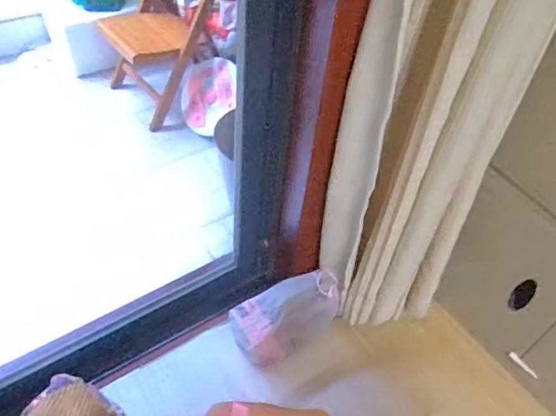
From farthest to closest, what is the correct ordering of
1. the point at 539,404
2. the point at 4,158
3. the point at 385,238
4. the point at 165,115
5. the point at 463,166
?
the point at 4,158, the point at 165,115, the point at 539,404, the point at 385,238, the point at 463,166

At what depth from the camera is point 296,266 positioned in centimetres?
115.0

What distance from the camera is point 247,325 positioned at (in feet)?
3.34

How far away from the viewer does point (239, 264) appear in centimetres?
120.1

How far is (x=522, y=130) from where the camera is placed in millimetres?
945

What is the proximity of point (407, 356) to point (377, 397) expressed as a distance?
0.398ft

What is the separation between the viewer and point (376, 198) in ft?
2.92

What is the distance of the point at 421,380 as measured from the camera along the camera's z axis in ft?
3.85

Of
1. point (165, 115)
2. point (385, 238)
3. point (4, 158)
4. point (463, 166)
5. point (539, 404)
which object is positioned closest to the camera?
point (463, 166)

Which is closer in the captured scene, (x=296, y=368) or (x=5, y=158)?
(x=296, y=368)

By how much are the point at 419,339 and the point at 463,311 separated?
125 mm

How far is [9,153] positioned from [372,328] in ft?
5.79

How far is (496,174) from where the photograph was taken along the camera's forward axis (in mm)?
1009

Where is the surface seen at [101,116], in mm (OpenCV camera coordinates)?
(-805, -419, 2240)

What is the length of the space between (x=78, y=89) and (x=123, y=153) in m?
0.34

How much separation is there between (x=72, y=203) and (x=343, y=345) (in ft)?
5.31

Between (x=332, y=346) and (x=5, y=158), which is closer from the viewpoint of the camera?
(x=332, y=346)

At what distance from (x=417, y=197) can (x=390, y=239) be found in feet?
0.36

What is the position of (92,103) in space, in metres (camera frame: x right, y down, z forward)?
(-0.841, -0.478, 2.228)

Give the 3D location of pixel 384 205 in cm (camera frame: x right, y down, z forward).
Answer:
(19.3, -0.4, 88.2)

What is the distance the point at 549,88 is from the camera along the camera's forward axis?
2.888 ft

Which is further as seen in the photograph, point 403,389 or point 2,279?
point 2,279

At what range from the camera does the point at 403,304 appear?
108.9cm
